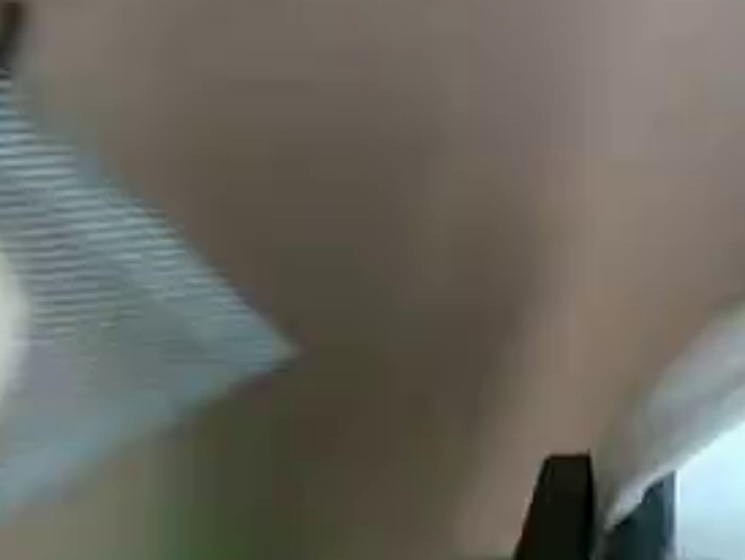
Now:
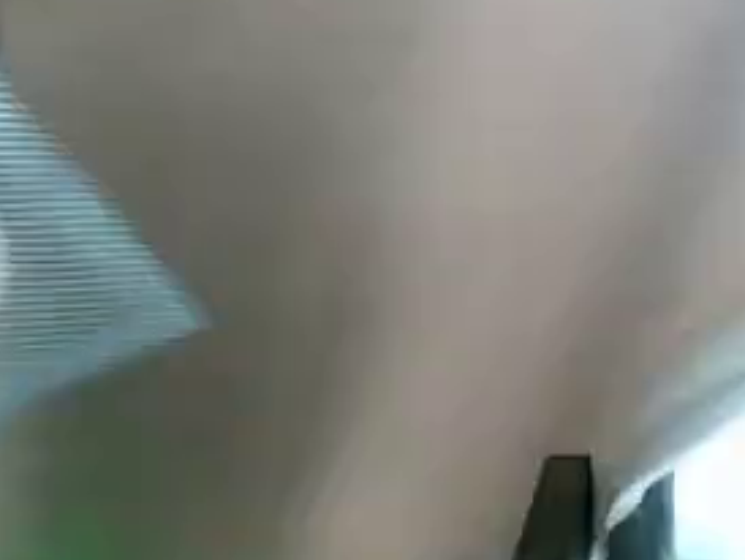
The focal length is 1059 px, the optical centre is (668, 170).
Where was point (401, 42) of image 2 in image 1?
[500, 0]
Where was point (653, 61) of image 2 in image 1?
out of view
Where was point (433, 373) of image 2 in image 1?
[559, 371]
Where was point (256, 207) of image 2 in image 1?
[354, 203]
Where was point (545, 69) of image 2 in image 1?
[664, 21]
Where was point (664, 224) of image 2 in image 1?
out of view
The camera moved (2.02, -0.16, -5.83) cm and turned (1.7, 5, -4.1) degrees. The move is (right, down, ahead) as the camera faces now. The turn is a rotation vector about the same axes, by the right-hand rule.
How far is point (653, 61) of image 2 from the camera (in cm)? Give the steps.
Same point in image 1: out of view, so can't triangulate
Estimated depth ~ 47.6 cm
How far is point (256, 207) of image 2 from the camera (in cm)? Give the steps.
Same point in image 1: (354, 203)
Lens distortion: small
With the camera's turn undone = (354, 203) rotated by (-1.7, -5, 4.1) degrees = (247, 209)
Disparity in x = 247 - 256 = -9 px, too small to triangulate
Estimated depth ~ 41.2 cm
